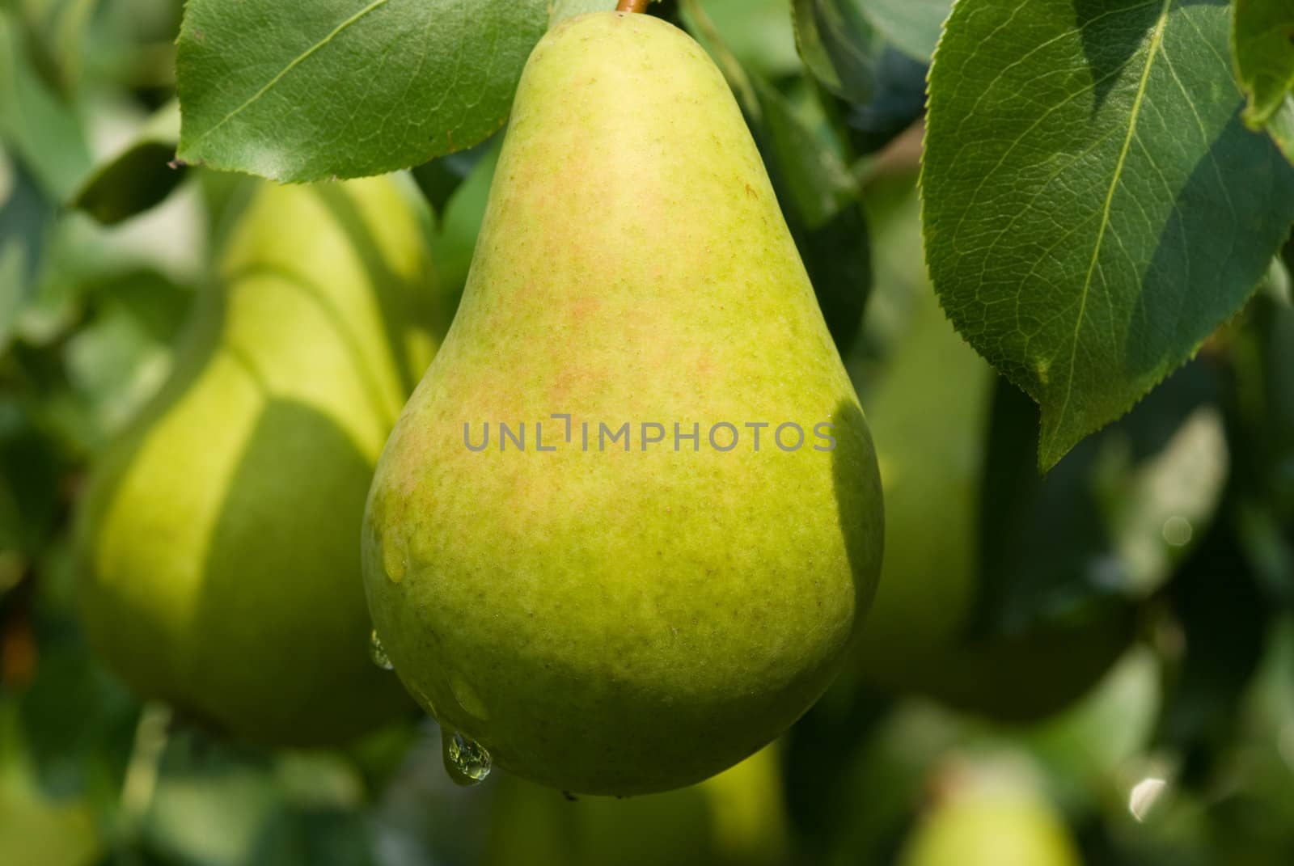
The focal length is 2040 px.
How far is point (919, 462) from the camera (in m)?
0.421
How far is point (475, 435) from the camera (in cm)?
26.7
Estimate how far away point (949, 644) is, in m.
0.413
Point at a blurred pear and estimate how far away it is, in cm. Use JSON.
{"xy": [265, 473], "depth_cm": 34.6}
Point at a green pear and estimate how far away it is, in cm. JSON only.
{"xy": [649, 517], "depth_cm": 25.8}
